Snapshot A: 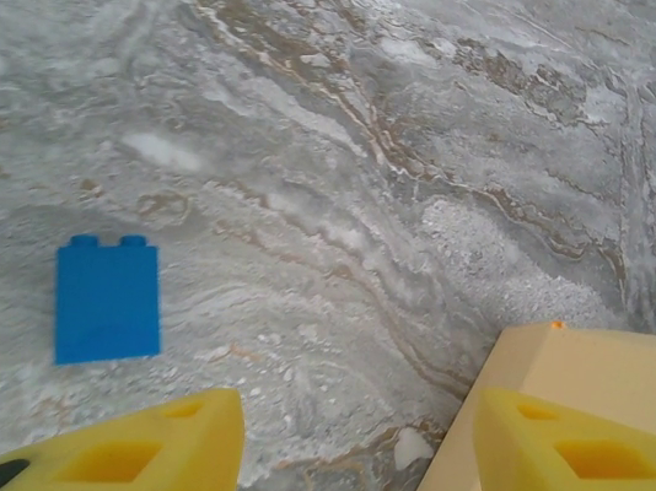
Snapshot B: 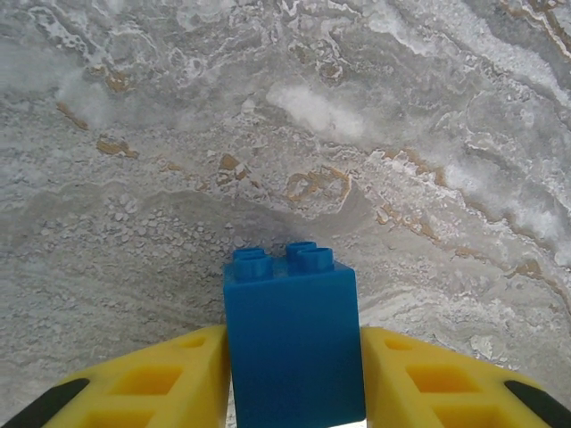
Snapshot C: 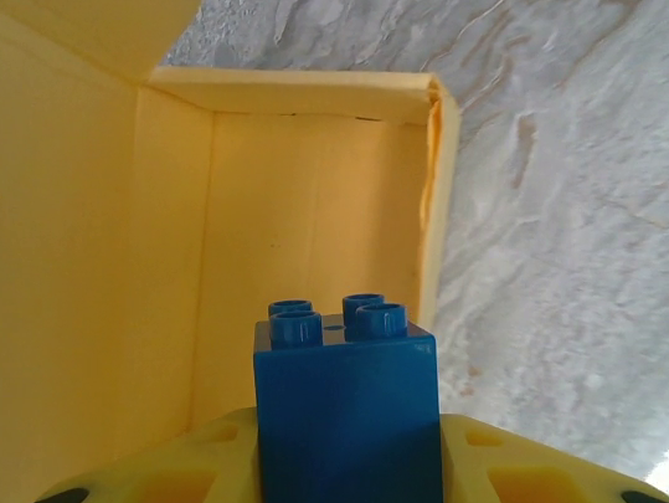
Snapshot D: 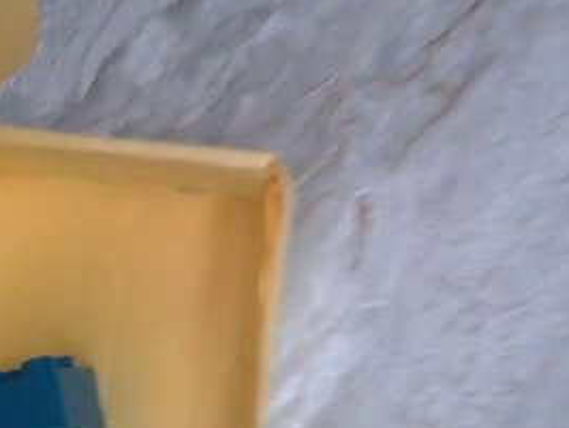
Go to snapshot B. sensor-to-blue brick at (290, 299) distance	0.083 m
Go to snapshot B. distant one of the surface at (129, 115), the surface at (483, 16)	the surface at (483, 16)
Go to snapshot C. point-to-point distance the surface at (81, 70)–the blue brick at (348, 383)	0.113 m
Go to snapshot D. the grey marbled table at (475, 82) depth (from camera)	0.267 m
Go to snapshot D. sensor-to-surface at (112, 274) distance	0.268 m
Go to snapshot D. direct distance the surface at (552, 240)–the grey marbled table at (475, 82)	0.056 m
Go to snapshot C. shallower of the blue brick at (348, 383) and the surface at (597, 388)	the blue brick at (348, 383)
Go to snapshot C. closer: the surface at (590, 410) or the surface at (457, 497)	the surface at (457, 497)
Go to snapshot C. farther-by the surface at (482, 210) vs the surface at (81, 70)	0.033 m
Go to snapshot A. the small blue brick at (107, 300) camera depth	0.165 m
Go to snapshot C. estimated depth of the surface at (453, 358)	0.173 m
